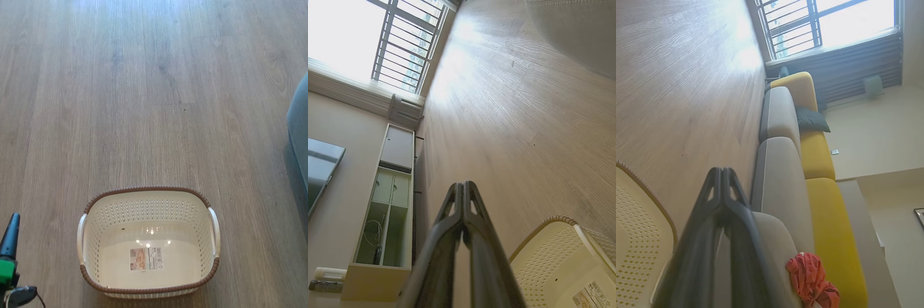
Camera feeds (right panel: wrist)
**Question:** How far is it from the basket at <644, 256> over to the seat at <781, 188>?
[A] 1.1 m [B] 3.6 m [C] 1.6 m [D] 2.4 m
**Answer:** A

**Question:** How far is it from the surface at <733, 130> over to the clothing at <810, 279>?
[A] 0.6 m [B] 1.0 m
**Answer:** B

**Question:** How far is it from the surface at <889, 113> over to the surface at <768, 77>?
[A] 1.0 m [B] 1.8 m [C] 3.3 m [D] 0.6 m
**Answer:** B

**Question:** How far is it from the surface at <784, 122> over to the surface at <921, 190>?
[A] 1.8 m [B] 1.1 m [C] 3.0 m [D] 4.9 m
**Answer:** A

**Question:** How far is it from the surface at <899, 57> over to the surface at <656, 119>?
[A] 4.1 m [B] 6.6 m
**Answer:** A

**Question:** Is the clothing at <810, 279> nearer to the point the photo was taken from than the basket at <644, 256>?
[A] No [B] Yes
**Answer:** A

